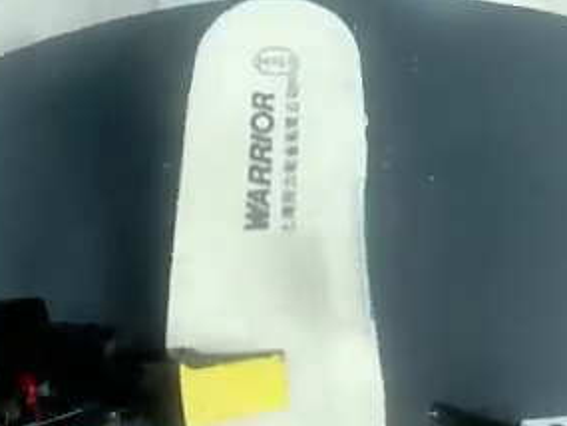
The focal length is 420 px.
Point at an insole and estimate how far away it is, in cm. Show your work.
Location: (269, 273)
Edge pixels: (169, 299), (367, 286)
Apparent size = √((367 − 169)² + (299 − 286)²) = 198 px
Actual size ≈ 7.1 cm
Distance = focal length × actual size ÷ apparent size = 420 × 7.1 ÷ 198 = 15.1 cm
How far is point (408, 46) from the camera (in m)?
0.280
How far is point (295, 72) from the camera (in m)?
0.146
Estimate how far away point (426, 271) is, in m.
0.309
